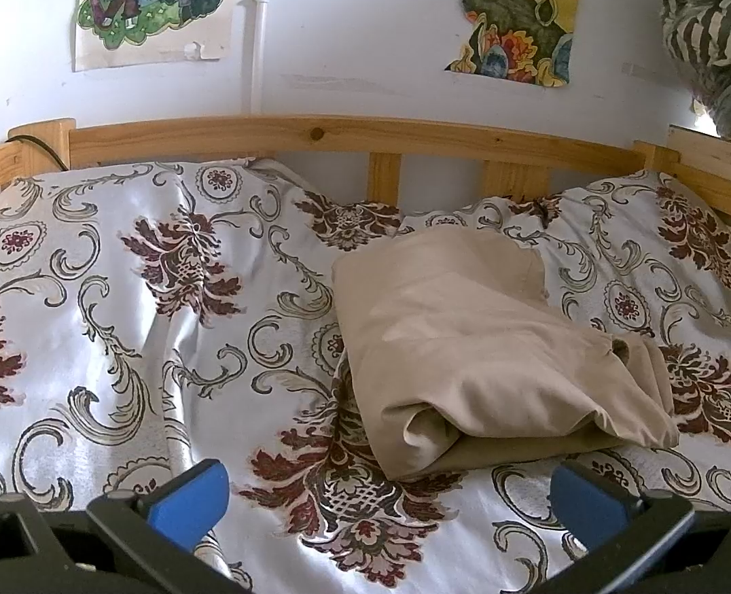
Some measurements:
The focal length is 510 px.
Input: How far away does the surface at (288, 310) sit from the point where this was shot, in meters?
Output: 0.535 m.
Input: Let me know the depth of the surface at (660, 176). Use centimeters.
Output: 72.4 cm.
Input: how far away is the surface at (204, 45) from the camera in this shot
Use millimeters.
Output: 697 mm.
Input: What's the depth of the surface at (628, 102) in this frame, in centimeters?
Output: 84.4 cm.
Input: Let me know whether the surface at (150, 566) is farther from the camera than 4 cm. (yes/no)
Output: Yes.
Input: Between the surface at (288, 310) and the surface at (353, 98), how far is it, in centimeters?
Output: 41.7 cm.
